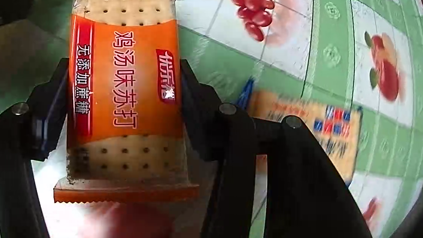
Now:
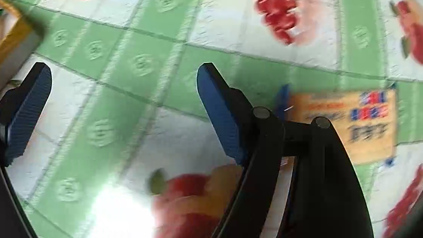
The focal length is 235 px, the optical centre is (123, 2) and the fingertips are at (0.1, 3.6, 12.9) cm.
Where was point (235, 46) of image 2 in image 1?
[202, 30]
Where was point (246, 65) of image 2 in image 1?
[212, 50]
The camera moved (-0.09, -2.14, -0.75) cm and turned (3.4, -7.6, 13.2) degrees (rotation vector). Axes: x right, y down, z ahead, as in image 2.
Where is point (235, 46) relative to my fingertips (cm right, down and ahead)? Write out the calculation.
Match in image 1: (202, 30)
Lens distortion: too large to triangulate
Depth ≈ 17.1 cm
Right of the camera ≈ 9.0 cm
Down from the camera ≈ 3.5 cm
From the fingertips = (right, down, depth) − fingertips = (9.0, 3.5, 17.1) − (0.1, 3.6, 12.9) = (8.9, -0.1, 4.2) cm
If I closed now, would that point be between the fingertips? no
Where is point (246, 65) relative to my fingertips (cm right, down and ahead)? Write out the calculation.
Match in image 1: (212, 50)
Lens distortion: too large to triangulate
Depth ≈ 15.8 cm
Right of the camera ≈ 9.4 cm
Down from the camera ≈ 4.8 cm
From the fingertips = (right, down, depth) − fingertips = (9.4, 4.8, 15.8) − (0.1, 3.6, 12.9) = (9.3, 1.2, 2.9) cm
If I closed now, would that point be between the fingertips? no
